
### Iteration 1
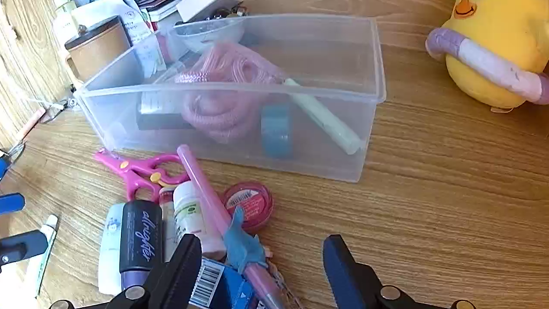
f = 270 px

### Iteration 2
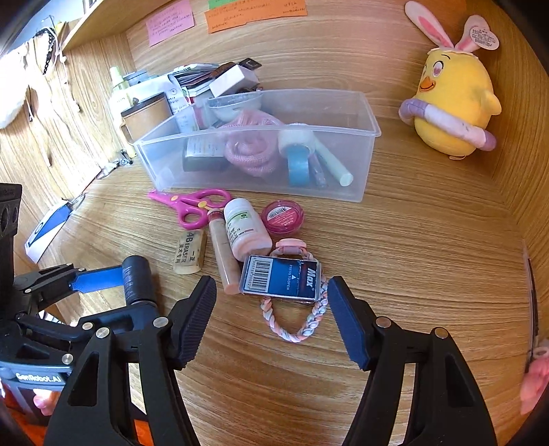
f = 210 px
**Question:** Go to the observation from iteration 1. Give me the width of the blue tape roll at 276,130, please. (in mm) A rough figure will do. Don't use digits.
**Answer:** twenty-one millimetres

